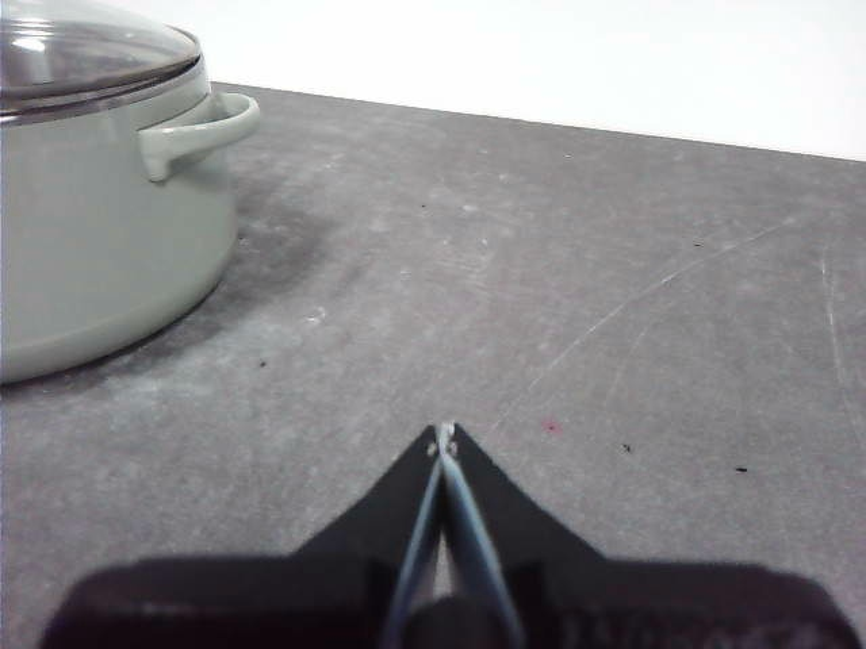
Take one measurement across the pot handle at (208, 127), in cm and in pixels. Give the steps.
True span ≈ 6.2 cm
Edges: (143, 159), (256, 104)
Span in the image = √((256 - 143)² + (159 - 104)²) = 126 px
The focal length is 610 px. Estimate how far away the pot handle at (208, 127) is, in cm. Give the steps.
Depth = focal length · true span / span in the image = 610 · 6.2 / 126 = 30.0 cm
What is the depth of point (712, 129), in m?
0.696
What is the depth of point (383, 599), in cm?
6.6
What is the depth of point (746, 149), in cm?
68.7
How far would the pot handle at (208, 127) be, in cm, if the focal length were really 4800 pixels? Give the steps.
Depth = focal length · true span / span in the image = 4800 · 6.2 / 126 = 236.2 cm
